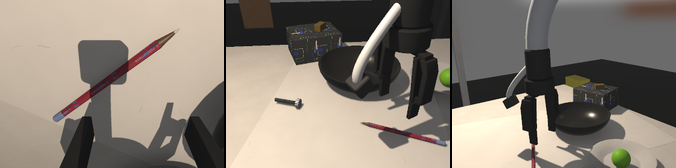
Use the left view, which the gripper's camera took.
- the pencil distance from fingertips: 44 millimetres
